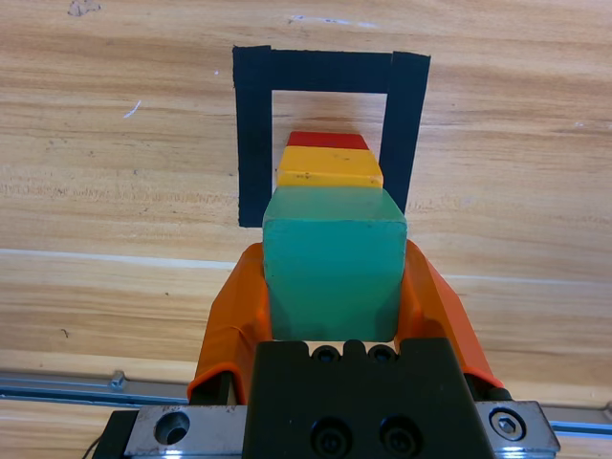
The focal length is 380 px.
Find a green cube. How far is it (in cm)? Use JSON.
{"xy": [334, 273], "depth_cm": 11.4}
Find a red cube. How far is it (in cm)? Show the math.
Pixel: (327, 141)
Edge pixels: (289, 138), (364, 142)
Size in the image = sqrt((364 - 289)**2 + (142 - 138)**2) = 75 px
Real size ~ 3.8 cm
Distance = focal length * real size / size in the image = 380 * 3.8 / 75 = 19.3 cm
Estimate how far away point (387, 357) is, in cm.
8.3
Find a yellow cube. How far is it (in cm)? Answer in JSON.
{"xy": [330, 165], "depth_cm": 14.9}
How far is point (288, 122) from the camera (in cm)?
21.1
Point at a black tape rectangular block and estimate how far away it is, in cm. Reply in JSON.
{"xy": [253, 143], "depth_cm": 21.7}
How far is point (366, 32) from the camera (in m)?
0.19
